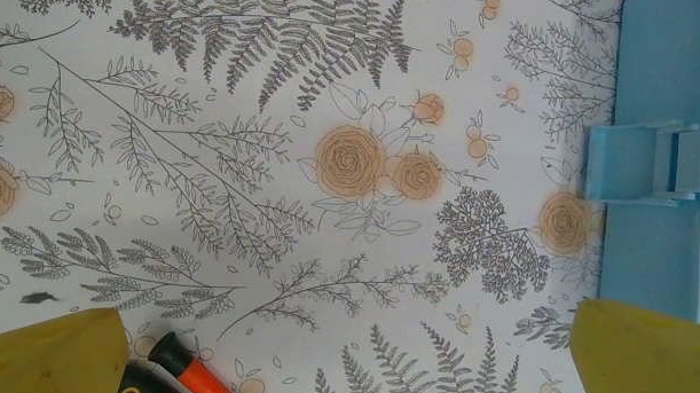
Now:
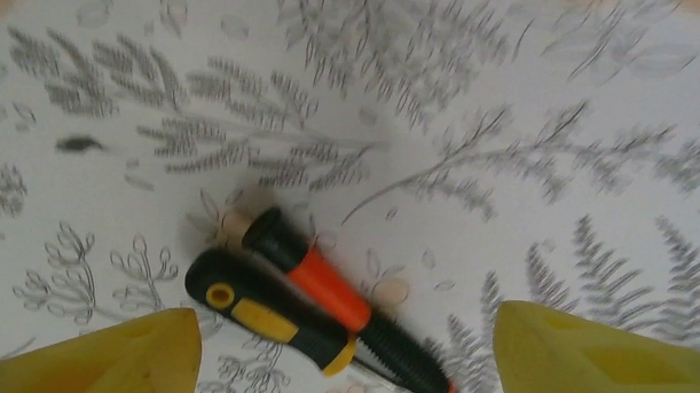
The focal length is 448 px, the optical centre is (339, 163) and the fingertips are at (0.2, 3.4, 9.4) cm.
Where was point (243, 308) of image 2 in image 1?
out of view
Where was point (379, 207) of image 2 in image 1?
[241, 328]
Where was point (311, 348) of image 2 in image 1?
out of view
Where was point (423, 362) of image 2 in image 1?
out of view
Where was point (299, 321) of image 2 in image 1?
out of view
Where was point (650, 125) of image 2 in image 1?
[403, 265]
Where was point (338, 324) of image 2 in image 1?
out of view
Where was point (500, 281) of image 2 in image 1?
[326, 374]
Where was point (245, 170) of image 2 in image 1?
[152, 308]
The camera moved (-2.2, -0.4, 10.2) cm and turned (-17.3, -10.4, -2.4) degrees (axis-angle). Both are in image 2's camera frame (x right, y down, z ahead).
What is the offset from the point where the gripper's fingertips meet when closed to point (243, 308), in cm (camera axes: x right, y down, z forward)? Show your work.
Same point in image 1: out of view, so can't triangulate
Depth: about 13.7 cm
Right of the camera = (x - centre x) * depth / focal length = (243 - 339) * 13.7 / 448 = -2.9 cm
Down from the camera = (y - centre y) * depth / focal length = (308 - 163) * 13.7 / 448 = 4.4 cm
Offset = (right, down, depth) - fingertips = (-2.9, 4.4, 13.7) - (0.2, 3.4, 9.4) = (-3.1, 1.0, 4.3) cm
If I closed now, would that point be between the fingertips? no
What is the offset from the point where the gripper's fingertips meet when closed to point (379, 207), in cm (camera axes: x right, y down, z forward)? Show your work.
Same point in image 1: (241, 328)
Lens distortion: small
With the camera's turn undone = (241, 328) rotated by (17.3, 10.4, 2.4) degrees = (324, 181)
Disparity in x = 324 - 379 = -55 px
Pixels from centre = 324 - 339 = -15 px
Depth = (focal length * move right - pixels from centre * move ahead) / disparity = (448 * (-2.2) - (-15) * 10.2) / (-55) = (-985.6 - (-153)) / (-55) = -832.6 / (-55) = 15.1 cm
Right of the camera = (x - centre x) * depth / focal length = (379 - 339) * 15.1 / 448 = 1.3 cm
Down from the camera = (y - centre y) * depth / focal length = (207 - 163) * 15.1 / 448 = 1.5 cm
Offset = (right, down, depth) - fingertips = (1.3, 1.5, 15.1) - (0.2, 3.4, 9.4) = (1.1, -1.9, 5.7) cm
If I closed now, would that point be between the fingertips? no
